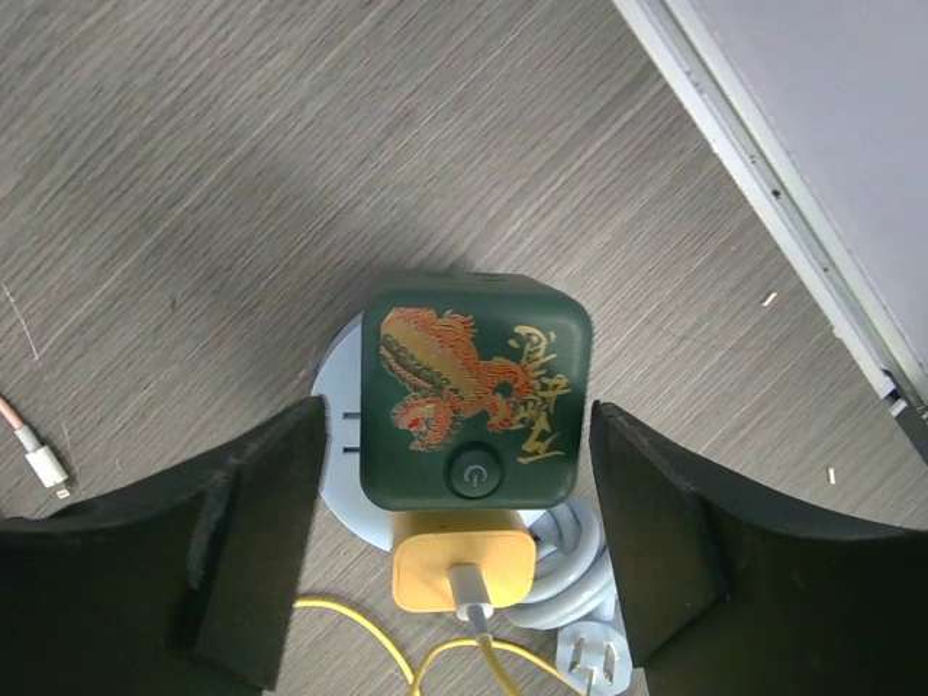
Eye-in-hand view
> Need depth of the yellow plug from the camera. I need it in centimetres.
It's about 16.0 cm away.
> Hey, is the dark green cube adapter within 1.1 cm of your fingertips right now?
no
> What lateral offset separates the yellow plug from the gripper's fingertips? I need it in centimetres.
Looks like 0.7 cm to the left.
